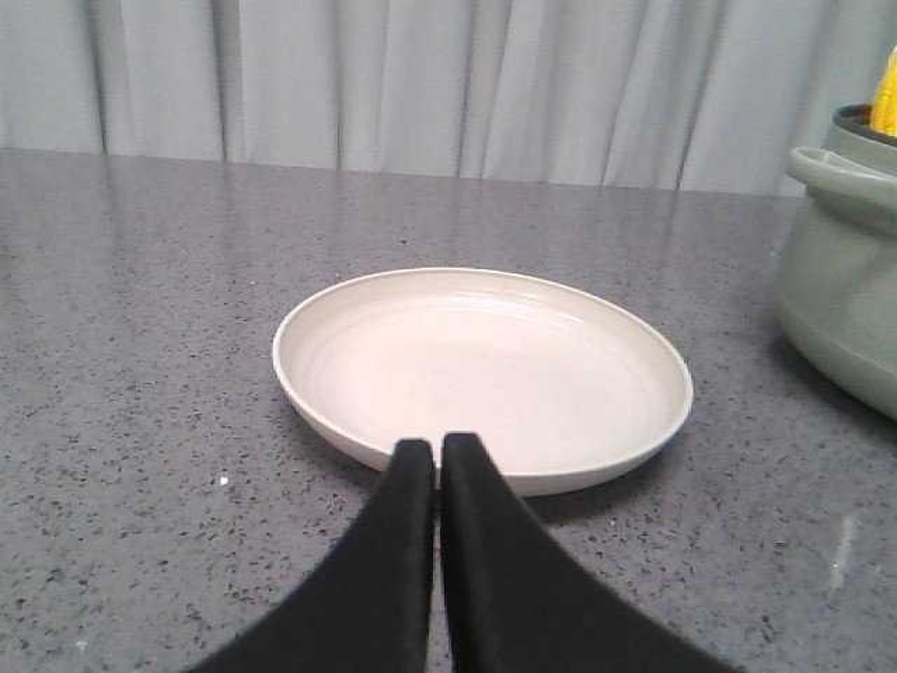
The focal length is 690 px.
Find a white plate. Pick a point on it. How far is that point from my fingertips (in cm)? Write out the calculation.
Where the fingertips would meet: at (434, 482), depth ≈ 12.0 cm
White plate: at (571, 391), depth ≈ 34.3 cm
Ahead = object depth - fingertip depth = 34.3 - 12.0 = 22.3 cm
Right of the fingertips ≈ 6.7 cm
Down from the fingertips ≈ 1.1 cm
Total distance = sqrt(ahead^2 + right^2 + down^2) = sqrt(22.3^2 + 6.7^2 + 1.1^2) = 23.3 cm
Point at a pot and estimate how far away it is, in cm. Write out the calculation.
Pixel: (836, 279)
Opposite edges: (835, 112), (835, 382)
Span in the image = 382 - 112 = 270 px
Actual span ≈ 14.0 cm
Depth = focal length * actual span / span in the image = 690 * 14.0 / 270 = 35.8 cm
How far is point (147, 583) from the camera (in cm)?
23.1
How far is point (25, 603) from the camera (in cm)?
22.1
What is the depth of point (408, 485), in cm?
9.7
